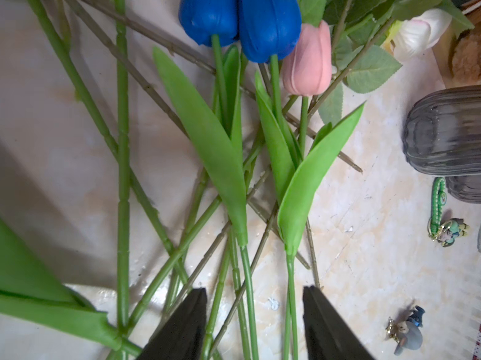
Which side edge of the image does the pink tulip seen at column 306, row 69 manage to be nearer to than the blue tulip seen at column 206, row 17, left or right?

right

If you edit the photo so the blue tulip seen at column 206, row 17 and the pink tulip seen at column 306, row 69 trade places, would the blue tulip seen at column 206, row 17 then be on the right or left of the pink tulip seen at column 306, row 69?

right

